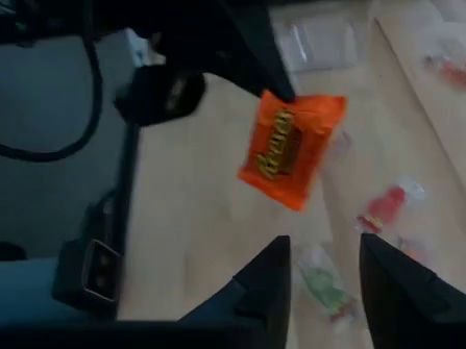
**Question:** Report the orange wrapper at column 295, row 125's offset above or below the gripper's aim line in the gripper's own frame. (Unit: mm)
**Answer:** 22 up

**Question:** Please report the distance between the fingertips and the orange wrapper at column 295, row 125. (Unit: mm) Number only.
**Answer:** 99

